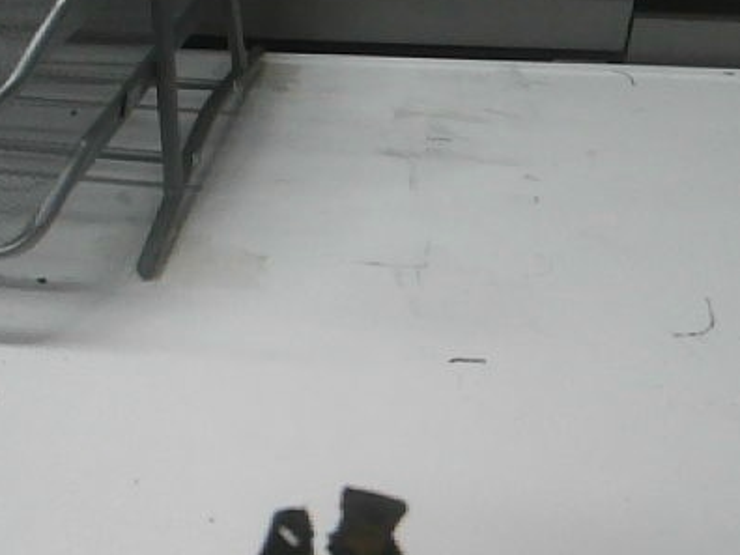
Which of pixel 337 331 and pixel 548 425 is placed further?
pixel 337 331

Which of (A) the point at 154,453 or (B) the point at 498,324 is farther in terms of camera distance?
(B) the point at 498,324

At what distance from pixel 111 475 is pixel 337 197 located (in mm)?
224

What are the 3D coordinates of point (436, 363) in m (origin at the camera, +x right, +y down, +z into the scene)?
(0.027, 0.036, 0.382)

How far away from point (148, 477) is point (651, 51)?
1.583ft

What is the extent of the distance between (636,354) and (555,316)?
0.04 m

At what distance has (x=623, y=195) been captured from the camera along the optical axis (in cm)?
50.8

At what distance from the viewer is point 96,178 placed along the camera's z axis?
1.661 ft

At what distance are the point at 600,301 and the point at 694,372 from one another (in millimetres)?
57

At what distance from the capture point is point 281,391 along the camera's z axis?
14.33 inches

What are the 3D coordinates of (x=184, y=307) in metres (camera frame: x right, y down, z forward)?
(-0.084, 0.013, 0.409)

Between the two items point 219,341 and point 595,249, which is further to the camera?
point 595,249

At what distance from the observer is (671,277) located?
0.44m

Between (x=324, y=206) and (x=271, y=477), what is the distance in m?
0.20

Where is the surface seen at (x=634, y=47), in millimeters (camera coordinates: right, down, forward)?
(179, -156, 652)

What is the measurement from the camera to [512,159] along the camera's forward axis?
53.9cm

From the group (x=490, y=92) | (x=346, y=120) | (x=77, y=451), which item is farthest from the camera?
(x=490, y=92)

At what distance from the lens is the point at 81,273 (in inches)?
16.89

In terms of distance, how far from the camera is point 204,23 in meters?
0.60

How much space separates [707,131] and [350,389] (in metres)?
0.32

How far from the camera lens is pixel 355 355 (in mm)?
385

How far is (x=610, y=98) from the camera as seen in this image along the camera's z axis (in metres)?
0.61

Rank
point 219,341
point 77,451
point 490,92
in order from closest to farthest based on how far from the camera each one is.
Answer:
point 77,451 → point 219,341 → point 490,92
